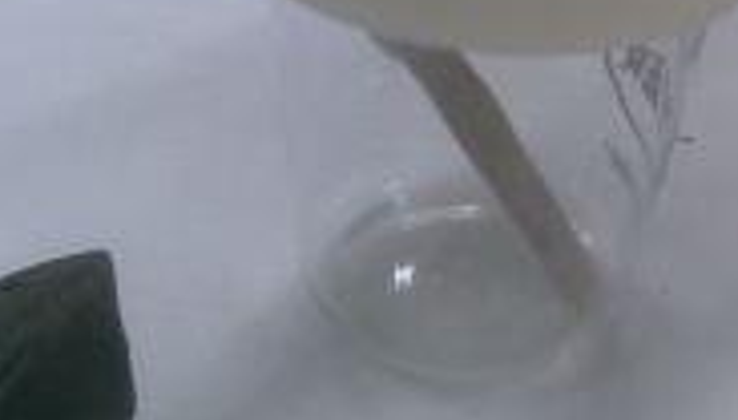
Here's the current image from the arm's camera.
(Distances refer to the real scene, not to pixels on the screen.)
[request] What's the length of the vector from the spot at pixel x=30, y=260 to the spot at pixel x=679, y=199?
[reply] The Euclidean distance from the spot at pixel x=30, y=260 to the spot at pixel x=679, y=199 measures 0.157 m.
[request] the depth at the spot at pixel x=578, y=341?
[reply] From the viewpoint of this photo, the spot at pixel x=578, y=341 is 0.184 m away.
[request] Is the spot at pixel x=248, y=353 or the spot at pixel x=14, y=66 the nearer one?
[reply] Looking at the spot at pixel x=248, y=353 and the spot at pixel x=14, y=66, what sits nearer the lens is the spot at pixel x=248, y=353.
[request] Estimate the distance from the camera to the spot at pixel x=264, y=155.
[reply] From where the picture was taken, the spot at pixel x=264, y=155 is about 0.232 m away.
